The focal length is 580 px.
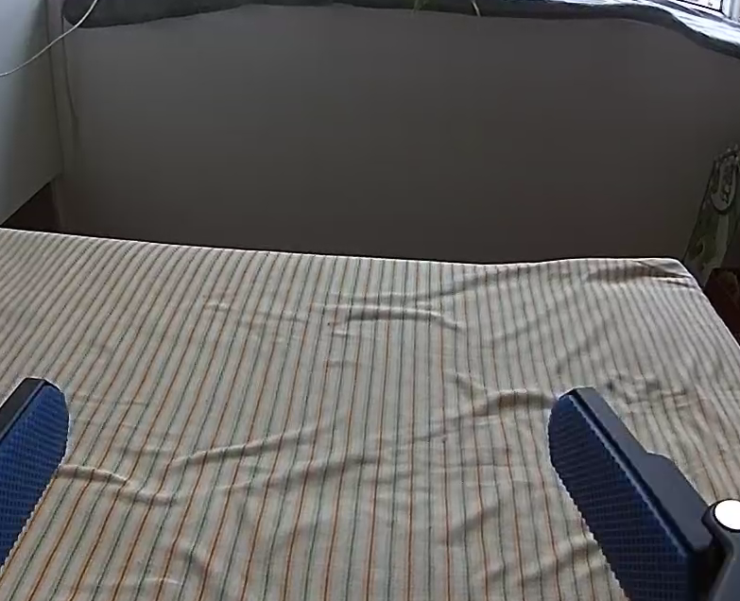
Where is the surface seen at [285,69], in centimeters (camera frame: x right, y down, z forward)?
(-11.4, -32.1, 76.1)

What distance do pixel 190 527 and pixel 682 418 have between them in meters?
0.301

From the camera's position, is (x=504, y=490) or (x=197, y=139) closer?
(x=504, y=490)

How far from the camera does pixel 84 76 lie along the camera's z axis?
76.6cm

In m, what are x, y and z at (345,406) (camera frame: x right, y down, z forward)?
(-0.014, 0.063, 0.340)

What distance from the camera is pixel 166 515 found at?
26.0 centimetres

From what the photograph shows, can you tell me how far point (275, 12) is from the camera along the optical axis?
2.351 ft

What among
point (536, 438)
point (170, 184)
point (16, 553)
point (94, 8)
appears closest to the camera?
point (16, 553)

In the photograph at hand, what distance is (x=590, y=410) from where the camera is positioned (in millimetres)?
98

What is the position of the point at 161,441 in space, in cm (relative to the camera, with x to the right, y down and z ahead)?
(-11.2, 8.0, 30.0)

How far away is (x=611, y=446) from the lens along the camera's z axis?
0.089 metres

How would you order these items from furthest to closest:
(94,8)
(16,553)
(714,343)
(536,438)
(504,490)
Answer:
1. (94,8)
2. (714,343)
3. (536,438)
4. (504,490)
5. (16,553)

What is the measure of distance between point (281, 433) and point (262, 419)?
0.016m

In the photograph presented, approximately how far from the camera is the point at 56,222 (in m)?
0.909

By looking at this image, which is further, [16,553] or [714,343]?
[714,343]

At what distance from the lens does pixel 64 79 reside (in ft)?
2.524

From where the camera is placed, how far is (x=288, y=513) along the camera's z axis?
273 mm

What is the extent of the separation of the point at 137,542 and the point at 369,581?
109mm

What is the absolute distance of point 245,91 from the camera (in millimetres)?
778

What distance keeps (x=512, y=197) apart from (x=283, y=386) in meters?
0.618

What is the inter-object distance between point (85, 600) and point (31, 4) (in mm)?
812

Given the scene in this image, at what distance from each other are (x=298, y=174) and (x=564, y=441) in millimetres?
785

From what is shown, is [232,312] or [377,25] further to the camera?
[377,25]
